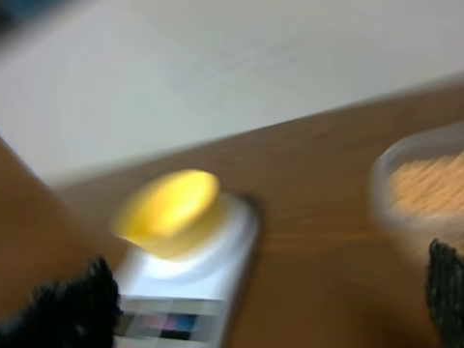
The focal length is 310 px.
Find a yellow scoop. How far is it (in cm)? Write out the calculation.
Position in the image: (170, 231)
Endpoints: (131, 241), (218, 189)
Apparent span = √((218 - 131)² + (241 - 189)²) = 101 px
Physical span ≈ 10.5 cm
Distance from the camera = focal length × physical span / apparent span = 310 × 10.5 / 101 = 32.2 cm
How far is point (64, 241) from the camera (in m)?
0.523
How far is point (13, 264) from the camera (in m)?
0.515
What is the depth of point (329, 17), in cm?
51.3
